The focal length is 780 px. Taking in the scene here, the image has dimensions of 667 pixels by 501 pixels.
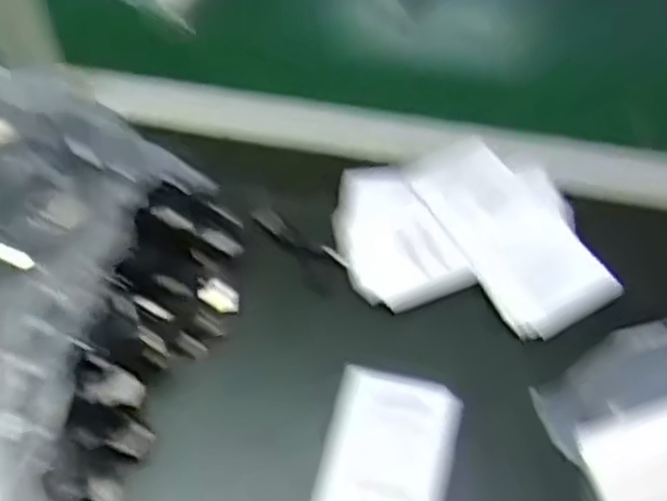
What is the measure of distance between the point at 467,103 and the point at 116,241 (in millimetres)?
340

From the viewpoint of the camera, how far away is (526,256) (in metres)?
0.464

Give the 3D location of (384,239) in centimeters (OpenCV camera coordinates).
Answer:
(3.1, -0.7, 47.1)

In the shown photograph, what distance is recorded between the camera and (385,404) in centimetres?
42.1

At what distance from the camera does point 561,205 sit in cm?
47.3

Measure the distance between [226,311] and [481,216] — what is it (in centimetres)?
16.6

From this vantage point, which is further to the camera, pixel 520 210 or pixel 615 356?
pixel 520 210

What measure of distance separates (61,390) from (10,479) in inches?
1.78

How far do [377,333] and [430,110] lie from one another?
27.6 cm

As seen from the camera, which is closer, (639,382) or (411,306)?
(639,382)

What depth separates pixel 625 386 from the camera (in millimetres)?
242

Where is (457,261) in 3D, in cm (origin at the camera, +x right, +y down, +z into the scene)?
(7.1, 0.7, 45.2)

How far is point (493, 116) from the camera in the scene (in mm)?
626

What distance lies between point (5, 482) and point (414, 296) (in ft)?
0.755

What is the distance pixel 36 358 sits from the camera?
36.1 cm

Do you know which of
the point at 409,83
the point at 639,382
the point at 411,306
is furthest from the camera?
the point at 409,83

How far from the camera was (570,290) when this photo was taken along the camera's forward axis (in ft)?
1.455

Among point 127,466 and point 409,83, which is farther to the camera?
point 409,83

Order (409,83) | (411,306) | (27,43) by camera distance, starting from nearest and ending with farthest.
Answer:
(411,306) → (27,43) → (409,83)

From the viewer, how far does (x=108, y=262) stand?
0.411 m

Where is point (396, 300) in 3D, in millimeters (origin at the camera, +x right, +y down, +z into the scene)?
(36, 28, 447)

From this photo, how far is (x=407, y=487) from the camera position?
396 millimetres

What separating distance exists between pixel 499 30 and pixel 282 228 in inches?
10.72
